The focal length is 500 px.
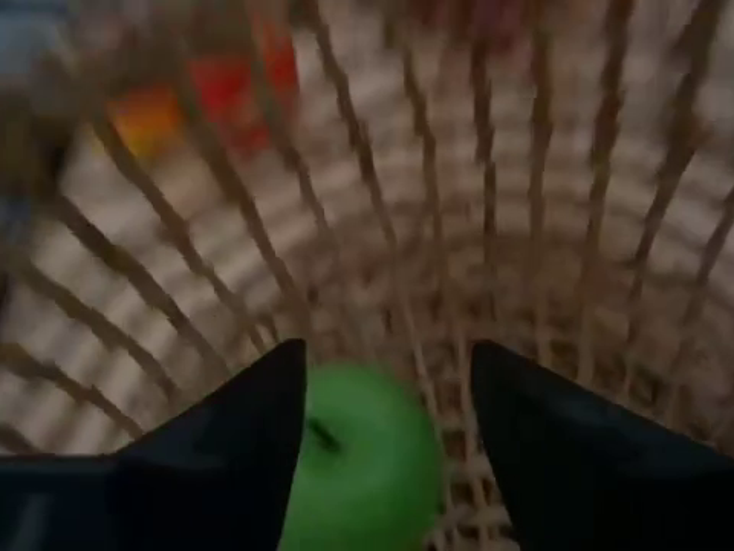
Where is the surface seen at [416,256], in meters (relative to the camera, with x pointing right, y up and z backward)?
(0.026, 0.010, -0.263)

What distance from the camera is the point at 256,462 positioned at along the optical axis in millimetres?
65

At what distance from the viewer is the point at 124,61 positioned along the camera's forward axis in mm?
129

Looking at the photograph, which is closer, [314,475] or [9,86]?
[9,86]

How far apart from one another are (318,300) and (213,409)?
0.192m

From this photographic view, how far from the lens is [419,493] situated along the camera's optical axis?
0.600 ft

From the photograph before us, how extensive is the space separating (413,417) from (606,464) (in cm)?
13.7

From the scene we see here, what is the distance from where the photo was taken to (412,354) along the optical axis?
0.834 ft

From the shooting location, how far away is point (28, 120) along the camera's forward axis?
0.400 feet

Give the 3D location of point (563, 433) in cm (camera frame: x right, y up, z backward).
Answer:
(2.8, -2.3, -7.1)

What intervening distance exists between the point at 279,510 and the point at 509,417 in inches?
1.69

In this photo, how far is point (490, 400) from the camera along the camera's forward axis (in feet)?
0.317

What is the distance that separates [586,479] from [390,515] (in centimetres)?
12.6

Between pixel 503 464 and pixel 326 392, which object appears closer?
pixel 503 464

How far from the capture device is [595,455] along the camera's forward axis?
0.211 ft

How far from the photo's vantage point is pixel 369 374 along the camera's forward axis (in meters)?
0.205

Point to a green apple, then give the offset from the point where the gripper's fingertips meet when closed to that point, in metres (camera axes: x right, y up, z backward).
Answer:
(364, 469), offset (-0.008, -0.050, -0.069)

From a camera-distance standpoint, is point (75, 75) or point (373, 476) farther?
point (373, 476)
